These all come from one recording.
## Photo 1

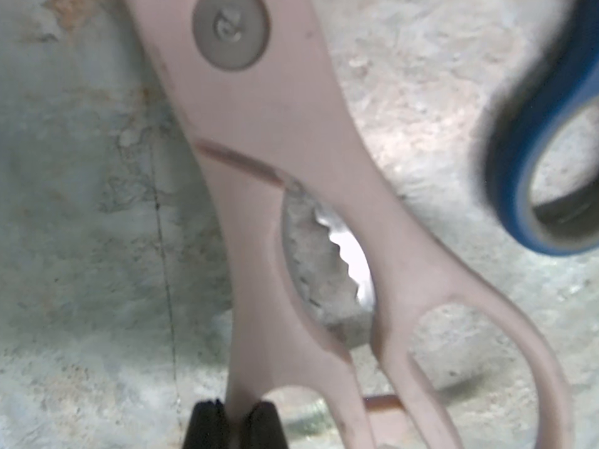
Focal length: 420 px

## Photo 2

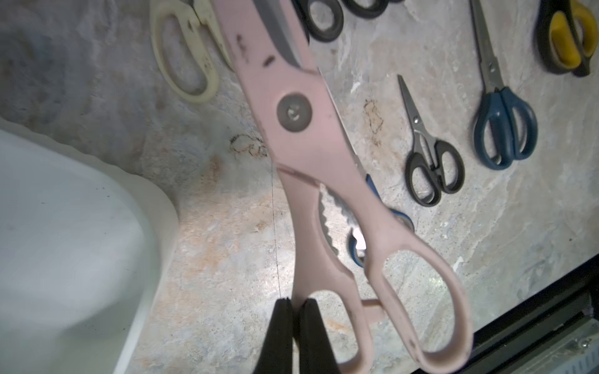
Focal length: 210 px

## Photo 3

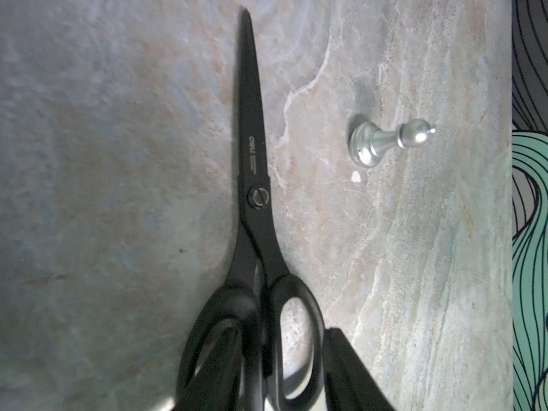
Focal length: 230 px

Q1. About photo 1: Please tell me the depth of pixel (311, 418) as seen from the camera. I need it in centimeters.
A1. 13.1 cm.

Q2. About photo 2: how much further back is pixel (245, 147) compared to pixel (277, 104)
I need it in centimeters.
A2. 10.4 cm.

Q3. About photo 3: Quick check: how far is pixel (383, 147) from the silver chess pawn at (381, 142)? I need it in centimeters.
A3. 0.3 cm.

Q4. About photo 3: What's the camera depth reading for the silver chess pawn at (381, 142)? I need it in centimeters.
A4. 13.8 cm.

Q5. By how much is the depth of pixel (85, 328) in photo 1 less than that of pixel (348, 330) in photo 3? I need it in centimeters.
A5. 3.9 cm.

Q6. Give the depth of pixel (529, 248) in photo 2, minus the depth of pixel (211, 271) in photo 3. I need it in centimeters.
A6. 13.2 cm.

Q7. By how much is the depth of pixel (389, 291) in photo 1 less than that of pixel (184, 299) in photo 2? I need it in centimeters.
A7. 10.5 cm.

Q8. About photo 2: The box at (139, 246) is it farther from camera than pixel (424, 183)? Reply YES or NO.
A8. NO.

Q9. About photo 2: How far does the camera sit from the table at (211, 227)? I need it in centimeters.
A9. 18.3 cm.

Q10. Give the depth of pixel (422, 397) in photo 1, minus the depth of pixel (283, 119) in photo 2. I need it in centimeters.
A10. 2.2 cm.

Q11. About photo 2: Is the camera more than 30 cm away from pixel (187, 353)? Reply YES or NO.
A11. NO.

